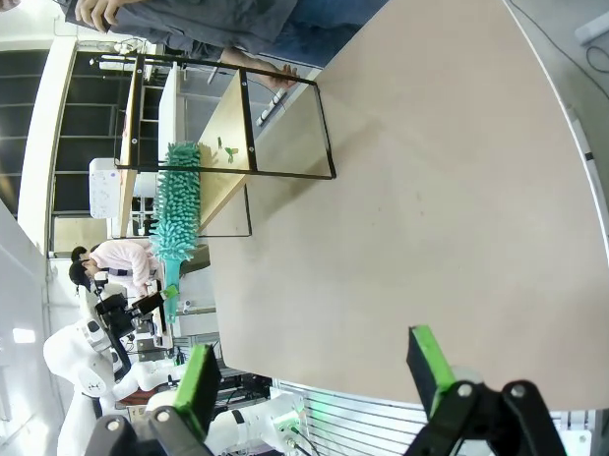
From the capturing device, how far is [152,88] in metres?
5.674

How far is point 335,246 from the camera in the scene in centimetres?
61.7

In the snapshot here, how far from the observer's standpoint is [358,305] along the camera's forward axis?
565 millimetres

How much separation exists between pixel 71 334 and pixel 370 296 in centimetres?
61.1

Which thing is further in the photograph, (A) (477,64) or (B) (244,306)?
(B) (244,306)

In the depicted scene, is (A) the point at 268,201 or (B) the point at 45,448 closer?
(A) the point at 268,201

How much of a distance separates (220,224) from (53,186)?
6078 millimetres

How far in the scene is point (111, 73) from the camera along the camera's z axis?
6311mm

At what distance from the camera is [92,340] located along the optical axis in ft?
2.003

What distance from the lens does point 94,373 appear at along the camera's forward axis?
1.949ft

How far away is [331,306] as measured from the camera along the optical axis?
63.2 cm

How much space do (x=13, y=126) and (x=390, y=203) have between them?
7.400m

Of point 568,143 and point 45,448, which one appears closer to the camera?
point 568,143

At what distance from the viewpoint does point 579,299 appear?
0.266 meters

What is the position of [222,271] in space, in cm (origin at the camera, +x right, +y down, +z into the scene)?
(-27.2, 14.6, 115.0)

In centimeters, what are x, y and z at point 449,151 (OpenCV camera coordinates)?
(18.0, -9.5, 40.7)

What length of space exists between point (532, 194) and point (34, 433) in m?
4.874

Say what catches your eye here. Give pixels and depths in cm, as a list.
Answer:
- shelf [227,149]: 60.7 cm
